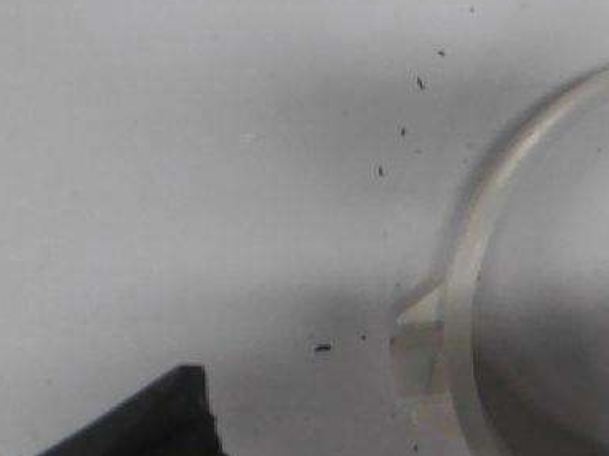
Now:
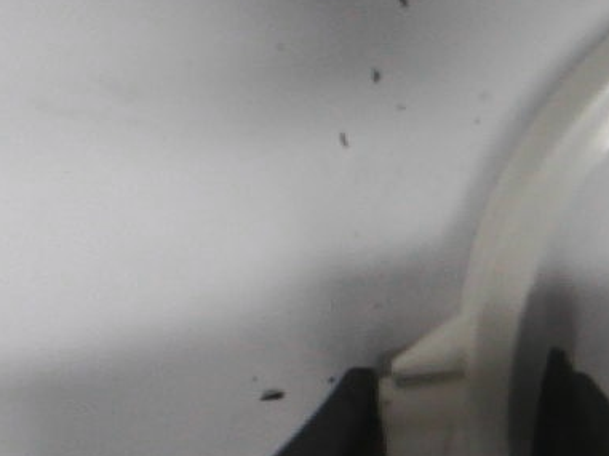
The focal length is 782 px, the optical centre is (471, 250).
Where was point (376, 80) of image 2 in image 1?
[402, 135]
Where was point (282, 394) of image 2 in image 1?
[329, 347]
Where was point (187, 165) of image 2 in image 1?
[279, 187]
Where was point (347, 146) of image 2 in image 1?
[383, 175]
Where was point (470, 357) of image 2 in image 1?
[457, 314]
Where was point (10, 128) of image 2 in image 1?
[171, 162]
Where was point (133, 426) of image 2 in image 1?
[226, 367]
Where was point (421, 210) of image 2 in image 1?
[427, 219]
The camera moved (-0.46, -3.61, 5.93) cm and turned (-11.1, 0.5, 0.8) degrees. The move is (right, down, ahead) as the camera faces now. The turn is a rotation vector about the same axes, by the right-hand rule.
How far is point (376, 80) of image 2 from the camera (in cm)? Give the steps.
Same point in image 1: (402, 135)
Lens distortion: small
Without the rotation = (402, 135) rotated by (11.1, -0.5, -0.8) degrees = (389, -25)
Shift in y = -25 − 80 = -105 px
Pixels from centre = -25 − 250 = -275 px
Depth = (focal length × move down − pixels from centre × move ahead) ÷ shift = (782 × (-3.61) − (-275) × 5.93) ÷ (-105) = (-2823.02 − (-1630.75)) ÷ (-105) = -1192.27 ÷ (-105) = 11.4 cm
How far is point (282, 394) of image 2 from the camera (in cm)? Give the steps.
Same point in image 1: (329, 347)
Lens distortion: small
Without the rotation = (329, 347) rotated by (11.1, -0.5, -0.8) degrees = (323, 197)
Shift in y = 197 − 394 = -197 px
Pixels from centre = 197 − 250 = -53 px
Depth = (focal length × move down − pixels from centre × move ahead) ÷ shift = (782 × (-3.61) − (-53) × 5.93) ÷ (-197) = (-2823.02 − (-314.29)) ÷ (-197) = -2508.73 ÷ (-197) = 12.7 cm
